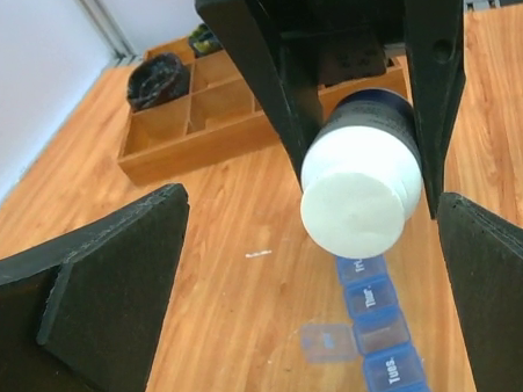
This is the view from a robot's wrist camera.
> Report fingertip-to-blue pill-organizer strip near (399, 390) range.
It measures 21.8 centimetres.
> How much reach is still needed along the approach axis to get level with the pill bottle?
Around 1.2 centimetres forward.
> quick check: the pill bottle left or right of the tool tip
The answer is right.
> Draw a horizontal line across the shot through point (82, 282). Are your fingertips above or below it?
The fingertips appear above point (82, 282) in the shot.
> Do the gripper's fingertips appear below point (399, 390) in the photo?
No.
